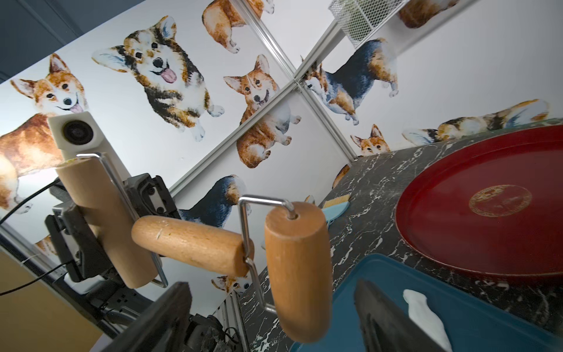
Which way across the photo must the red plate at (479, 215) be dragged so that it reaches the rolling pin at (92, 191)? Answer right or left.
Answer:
left
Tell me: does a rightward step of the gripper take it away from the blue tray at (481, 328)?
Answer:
no
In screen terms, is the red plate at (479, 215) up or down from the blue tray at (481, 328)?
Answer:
up
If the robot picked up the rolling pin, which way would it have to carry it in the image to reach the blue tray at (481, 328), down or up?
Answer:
down
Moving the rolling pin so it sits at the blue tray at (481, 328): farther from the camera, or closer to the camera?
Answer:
farther
